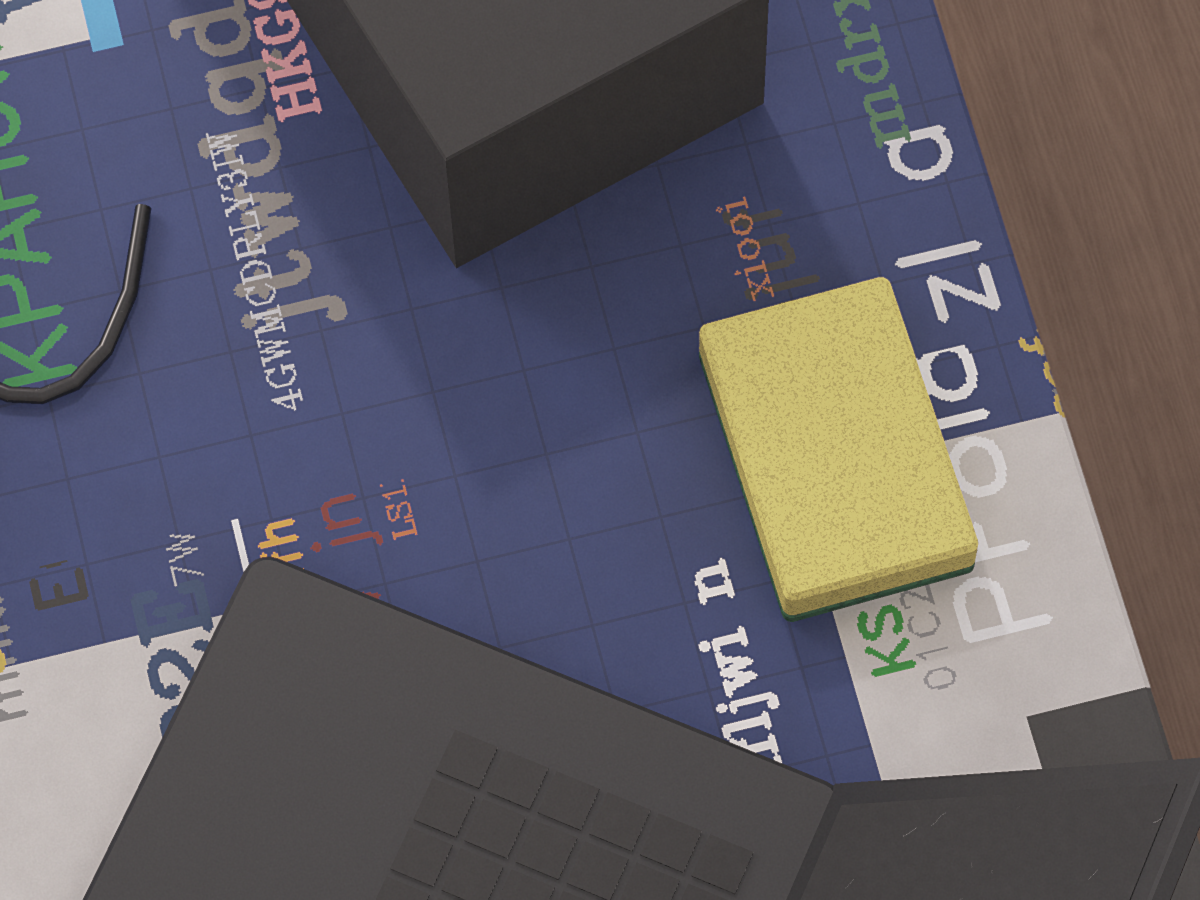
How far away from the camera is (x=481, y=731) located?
1594mm

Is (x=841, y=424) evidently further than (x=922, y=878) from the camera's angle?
Yes

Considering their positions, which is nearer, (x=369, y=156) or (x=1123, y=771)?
(x=1123, y=771)

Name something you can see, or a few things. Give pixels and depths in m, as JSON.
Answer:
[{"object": "sponge", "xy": [837, 449], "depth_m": 1.618}]

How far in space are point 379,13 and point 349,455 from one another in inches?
6.23

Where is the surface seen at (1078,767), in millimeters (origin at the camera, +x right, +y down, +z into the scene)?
(151, 100, 1468)

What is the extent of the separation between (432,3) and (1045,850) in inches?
14.82

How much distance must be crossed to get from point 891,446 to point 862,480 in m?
0.016

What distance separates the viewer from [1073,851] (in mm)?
1443

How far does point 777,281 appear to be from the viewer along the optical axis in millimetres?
1669

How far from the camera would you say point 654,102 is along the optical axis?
164.1 cm

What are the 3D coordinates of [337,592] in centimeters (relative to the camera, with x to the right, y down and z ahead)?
(-9.1, 5.0, 161.4)

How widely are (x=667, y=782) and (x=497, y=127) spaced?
232 millimetres

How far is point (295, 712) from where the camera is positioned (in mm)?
1598

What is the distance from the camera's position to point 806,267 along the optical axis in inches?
65.80

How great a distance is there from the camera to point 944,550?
160.4 centimetres

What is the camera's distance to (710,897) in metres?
1.570
